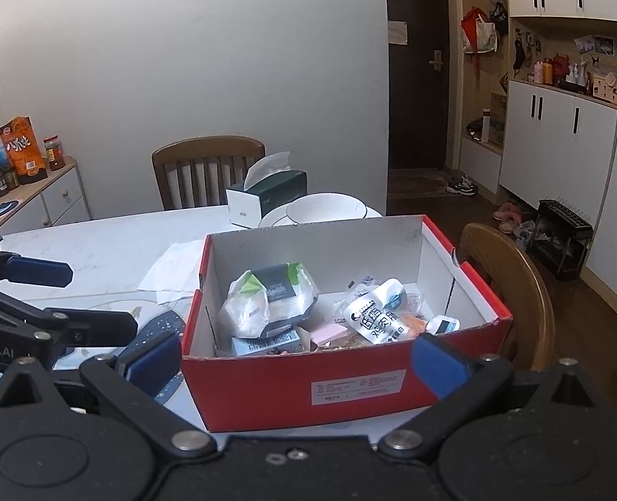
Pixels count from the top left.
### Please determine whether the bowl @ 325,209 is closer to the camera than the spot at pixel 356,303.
no

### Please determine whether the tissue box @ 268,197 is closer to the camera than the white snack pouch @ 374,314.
no

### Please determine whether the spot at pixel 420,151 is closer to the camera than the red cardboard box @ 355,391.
no

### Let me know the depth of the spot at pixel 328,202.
55.8 cm

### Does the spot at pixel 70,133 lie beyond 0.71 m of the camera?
yes

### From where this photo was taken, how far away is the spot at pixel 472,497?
3.7 cm

